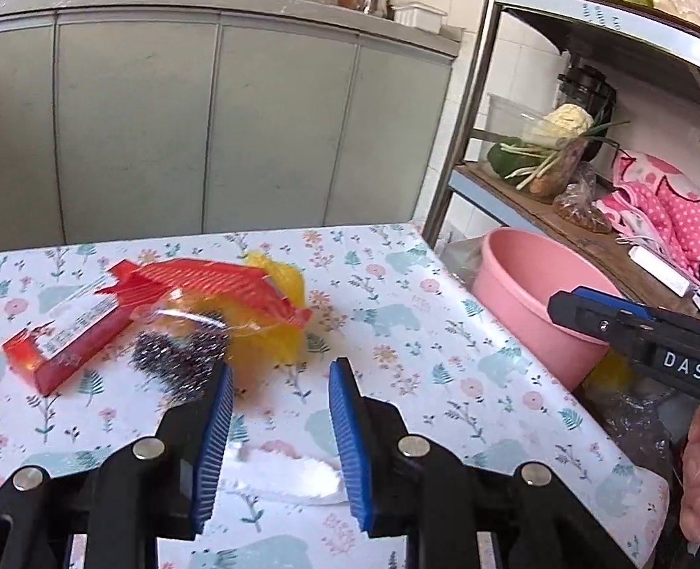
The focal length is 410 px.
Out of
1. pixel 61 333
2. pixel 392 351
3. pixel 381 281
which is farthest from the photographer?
pixel 381 281

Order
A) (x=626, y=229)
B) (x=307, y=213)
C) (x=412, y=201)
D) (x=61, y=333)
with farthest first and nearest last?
(x=412, y=201), (x=307, y=213), (x=626, y=229), (x=61, y=333)

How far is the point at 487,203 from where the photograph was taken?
72.5 centimetres

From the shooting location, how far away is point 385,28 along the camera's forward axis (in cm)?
99.7

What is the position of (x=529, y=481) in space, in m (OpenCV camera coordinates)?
(0.038, 0.040, 0.071)

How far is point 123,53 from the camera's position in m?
0.713

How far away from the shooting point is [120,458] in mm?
67

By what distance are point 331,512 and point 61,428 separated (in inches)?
6.76

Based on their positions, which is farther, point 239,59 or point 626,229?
point 239,59

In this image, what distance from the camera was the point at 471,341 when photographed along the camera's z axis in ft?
1.237

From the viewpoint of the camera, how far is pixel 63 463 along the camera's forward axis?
17.7cm

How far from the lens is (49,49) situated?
0.606 metres

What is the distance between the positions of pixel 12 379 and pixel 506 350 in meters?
0.414

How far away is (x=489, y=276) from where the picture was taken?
449 mm

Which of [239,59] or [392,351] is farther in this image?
[239,59]

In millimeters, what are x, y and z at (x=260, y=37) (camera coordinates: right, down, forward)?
(-202, -612, 861)

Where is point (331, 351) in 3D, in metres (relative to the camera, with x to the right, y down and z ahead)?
(-0.014, 0.054, 0.323)

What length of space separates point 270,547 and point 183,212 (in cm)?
101.3

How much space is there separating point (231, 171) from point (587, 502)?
3.476 feet

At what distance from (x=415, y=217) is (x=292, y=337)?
1270 mm

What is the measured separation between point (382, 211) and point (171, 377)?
4.105ft

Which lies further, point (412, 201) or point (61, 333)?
point (412, 201)

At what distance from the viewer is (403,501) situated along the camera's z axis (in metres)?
0.072
